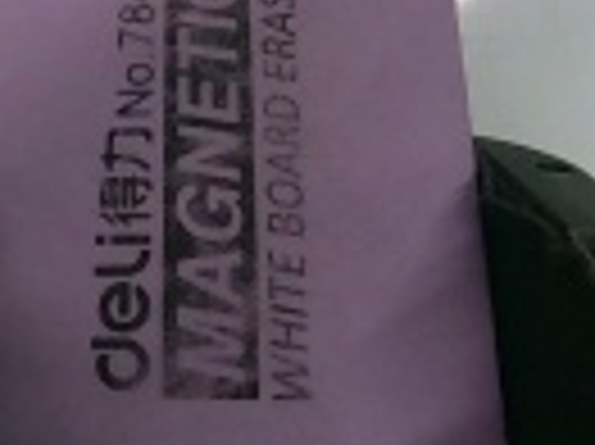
Prompt: Estimate depth: the spot at (256, 52). Measure in inches. No need to be exact.
Response: Approx. 3 inches

Prompt: How far back from the lens is the purple magnetic whiteboard eraser located at (229, 252)? Measure in inches. No need to be exact.
Response: Approx. 3 inches

Prompt: I'd like the distance from the camera to the spot at (24, 233). Measure in inches. No need to be exact.
Response: Approx. 3 inches

Prompt: What's the depth of the spot at (547, 279) in this frame? Measure in inches. No need to be exact.
Response: Approx. 3 inches

